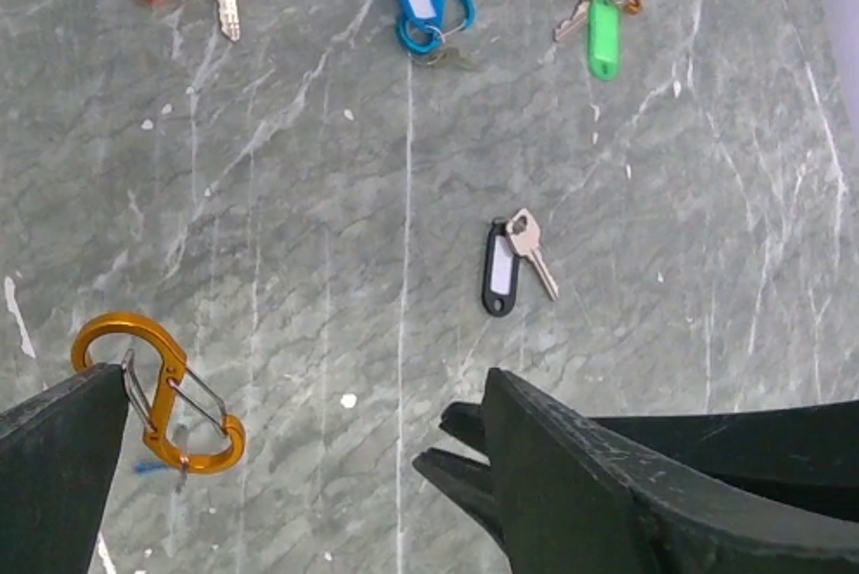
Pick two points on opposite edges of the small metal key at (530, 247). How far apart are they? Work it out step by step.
True size ≈ 5.1 cm
Edges: (514, 215), (556, 299)
Size in the image = √((556 - 514)² + (299 - 215)²) = 94 px
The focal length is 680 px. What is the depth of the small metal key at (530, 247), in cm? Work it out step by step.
Distance from the camera = focal length × true size / size in the image = 680 × 5.1 / 94 = 36.9 cm
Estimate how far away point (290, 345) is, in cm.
29.5
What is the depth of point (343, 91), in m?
0.314
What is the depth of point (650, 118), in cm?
41.1
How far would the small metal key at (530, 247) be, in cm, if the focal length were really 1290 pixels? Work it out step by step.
Distance from the camera = focal length × true size / size in the image = 1290 × 5.1 / 94 = 70.0 cm
